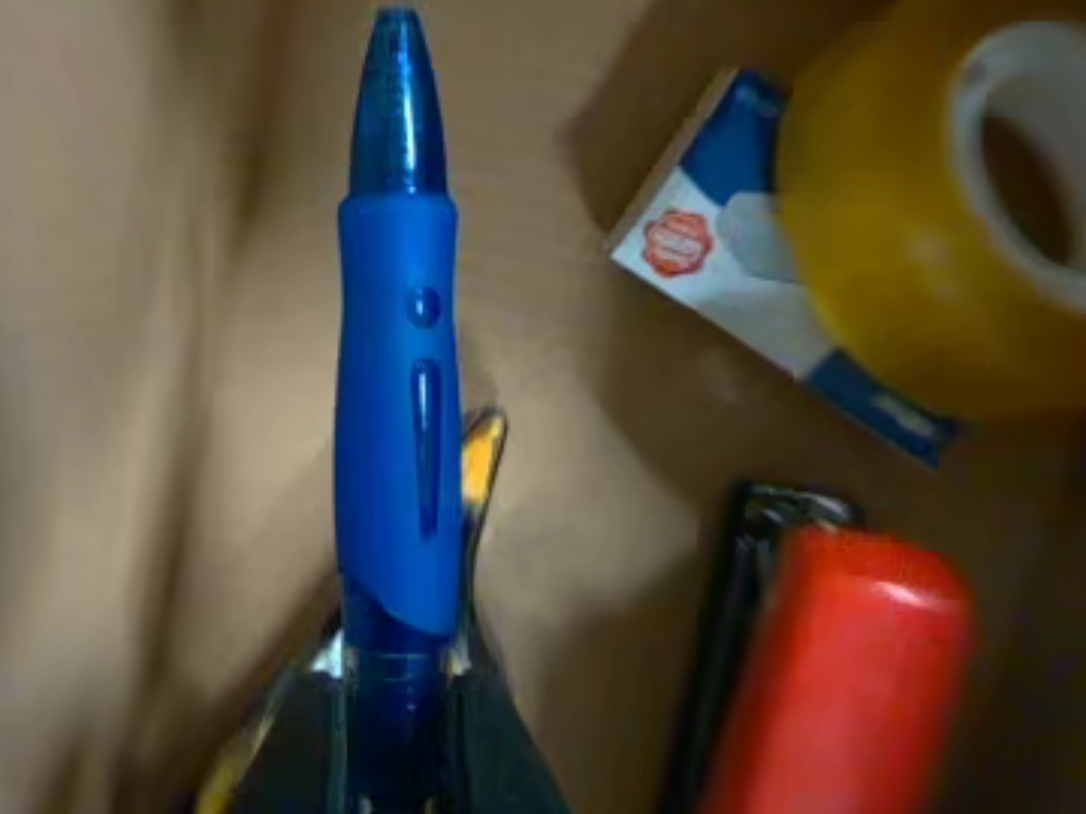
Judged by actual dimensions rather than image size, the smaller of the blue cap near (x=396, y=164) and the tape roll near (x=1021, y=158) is the blue cap.
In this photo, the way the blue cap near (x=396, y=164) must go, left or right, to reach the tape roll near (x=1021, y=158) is right.
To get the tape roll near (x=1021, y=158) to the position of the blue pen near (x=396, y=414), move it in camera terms 3 inches left, 1 inch down and 1 inch back.
